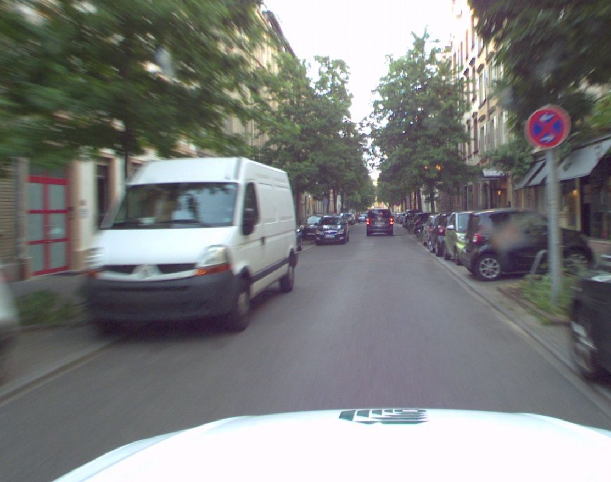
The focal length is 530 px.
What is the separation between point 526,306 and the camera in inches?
312

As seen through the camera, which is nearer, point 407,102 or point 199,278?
point 199,278

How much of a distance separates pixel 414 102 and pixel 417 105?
0.28 meters

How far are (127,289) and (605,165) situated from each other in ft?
44.7

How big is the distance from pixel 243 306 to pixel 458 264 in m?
9.31

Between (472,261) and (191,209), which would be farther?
(472,261)

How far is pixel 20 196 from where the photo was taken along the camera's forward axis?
43.3 feet

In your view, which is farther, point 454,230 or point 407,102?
point 407,102

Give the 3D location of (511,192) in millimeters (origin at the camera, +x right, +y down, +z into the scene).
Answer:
(10581, -2434, 25792)

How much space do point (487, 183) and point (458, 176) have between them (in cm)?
537

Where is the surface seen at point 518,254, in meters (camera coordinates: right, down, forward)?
(4.61, 0.29, 10.92)

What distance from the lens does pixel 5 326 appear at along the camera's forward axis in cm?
550

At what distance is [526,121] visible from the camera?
721 cm

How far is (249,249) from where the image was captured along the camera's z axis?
25.1 feet

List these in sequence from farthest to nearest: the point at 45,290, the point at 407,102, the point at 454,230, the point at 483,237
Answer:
the point at 407,102, the point at 454,230, the point at 483,237, the point at 45,290

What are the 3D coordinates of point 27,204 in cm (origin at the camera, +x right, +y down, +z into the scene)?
(-645, -90, 1363)

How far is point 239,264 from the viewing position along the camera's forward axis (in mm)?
7196

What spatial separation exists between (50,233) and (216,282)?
9.50 m

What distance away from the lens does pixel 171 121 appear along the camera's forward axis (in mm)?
9648

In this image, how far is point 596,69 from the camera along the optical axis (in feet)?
23.1

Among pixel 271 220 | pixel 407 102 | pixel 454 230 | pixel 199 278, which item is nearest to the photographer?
pixel 199 278

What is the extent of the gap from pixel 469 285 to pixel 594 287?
6719 mm

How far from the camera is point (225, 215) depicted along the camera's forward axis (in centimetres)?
766
